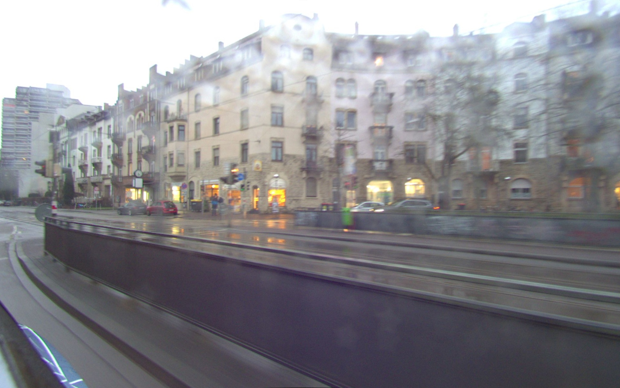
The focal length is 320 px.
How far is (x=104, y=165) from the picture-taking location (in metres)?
58.2

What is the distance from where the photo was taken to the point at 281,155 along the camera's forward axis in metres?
32.9

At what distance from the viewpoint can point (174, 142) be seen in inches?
1590

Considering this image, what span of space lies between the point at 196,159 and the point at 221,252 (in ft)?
38.9

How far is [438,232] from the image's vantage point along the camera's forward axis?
1107cm

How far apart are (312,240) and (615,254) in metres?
8.19

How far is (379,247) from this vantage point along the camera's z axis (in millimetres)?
10030

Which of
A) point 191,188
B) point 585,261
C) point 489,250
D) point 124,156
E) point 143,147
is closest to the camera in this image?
point 585,261

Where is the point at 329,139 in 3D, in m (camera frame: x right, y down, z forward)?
(2.55, -5.40, 33.86)

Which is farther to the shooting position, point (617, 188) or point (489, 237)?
point (617, 188)

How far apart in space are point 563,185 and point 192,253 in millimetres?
40166

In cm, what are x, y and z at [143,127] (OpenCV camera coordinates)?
(-2337, -910, 4653)

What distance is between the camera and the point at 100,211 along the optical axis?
45.3 m

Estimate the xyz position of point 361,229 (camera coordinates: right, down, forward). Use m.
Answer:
(2.26, 1.45, 13.01)

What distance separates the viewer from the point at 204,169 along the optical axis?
38036 millimetres

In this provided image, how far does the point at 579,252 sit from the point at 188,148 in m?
39.5

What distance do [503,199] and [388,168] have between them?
11.9 meters

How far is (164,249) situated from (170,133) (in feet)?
50.2

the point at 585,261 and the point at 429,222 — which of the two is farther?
the point at 429,222

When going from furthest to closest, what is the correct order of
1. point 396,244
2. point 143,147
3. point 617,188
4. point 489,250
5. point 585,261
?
1. point 143,147
2. point 617,188
3. point 396,244
4. point 489,250
5. point 585,261

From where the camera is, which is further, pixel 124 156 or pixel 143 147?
pixel 124 156

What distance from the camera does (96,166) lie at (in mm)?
59861

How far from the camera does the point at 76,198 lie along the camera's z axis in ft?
191
